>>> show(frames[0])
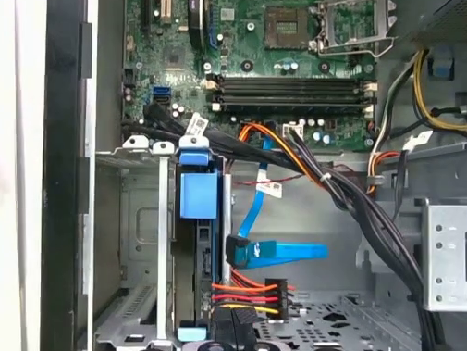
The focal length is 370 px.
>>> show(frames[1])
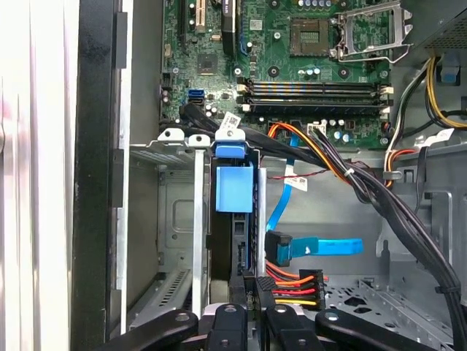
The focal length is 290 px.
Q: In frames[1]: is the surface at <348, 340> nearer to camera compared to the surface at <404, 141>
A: Yes.
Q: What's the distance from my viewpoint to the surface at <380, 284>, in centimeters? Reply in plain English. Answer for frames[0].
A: Around 35.8 cm.
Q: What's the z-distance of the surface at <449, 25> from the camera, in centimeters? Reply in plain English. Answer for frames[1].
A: Depth: 24.2 cm.
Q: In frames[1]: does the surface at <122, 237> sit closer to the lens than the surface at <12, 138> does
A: Yes.
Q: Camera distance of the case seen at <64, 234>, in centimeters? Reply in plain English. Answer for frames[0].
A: Looks like 19.4 cm.
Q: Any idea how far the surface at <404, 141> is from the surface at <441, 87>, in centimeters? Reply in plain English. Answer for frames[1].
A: I get 7.5 cm.
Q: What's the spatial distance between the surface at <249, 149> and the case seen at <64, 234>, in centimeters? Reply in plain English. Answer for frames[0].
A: I get 15.8 cm.
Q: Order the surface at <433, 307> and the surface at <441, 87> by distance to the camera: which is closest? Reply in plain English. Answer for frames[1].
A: Closer: the surface at <433, 307>
